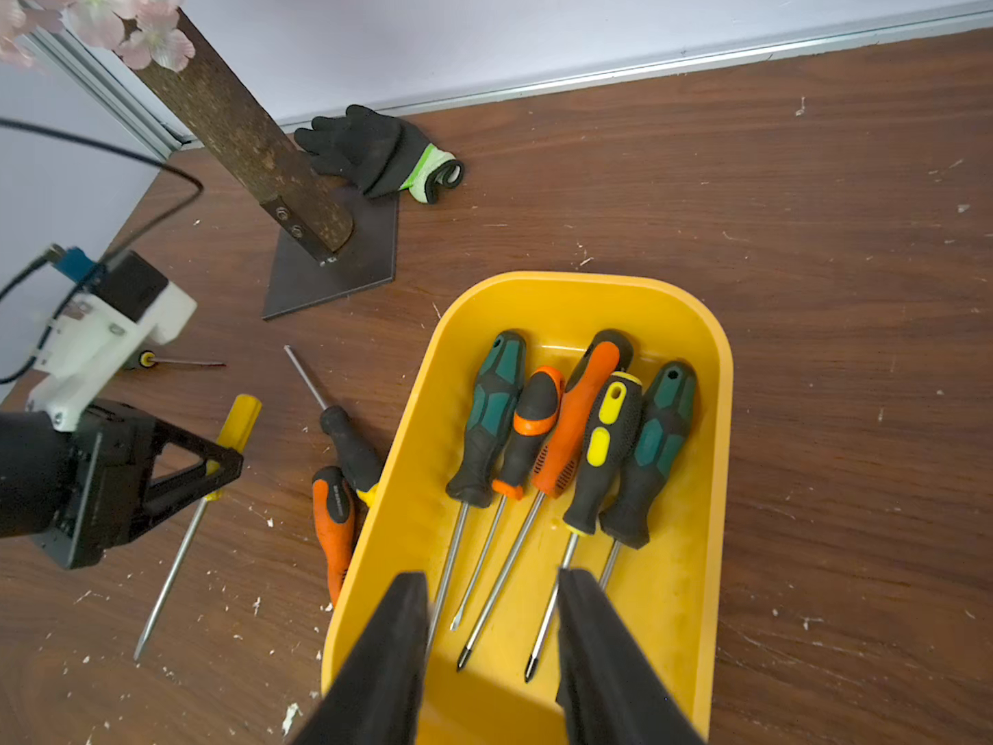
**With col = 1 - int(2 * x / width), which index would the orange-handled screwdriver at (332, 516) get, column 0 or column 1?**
Column 1.

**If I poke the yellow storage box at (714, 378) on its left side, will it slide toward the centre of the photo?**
No.

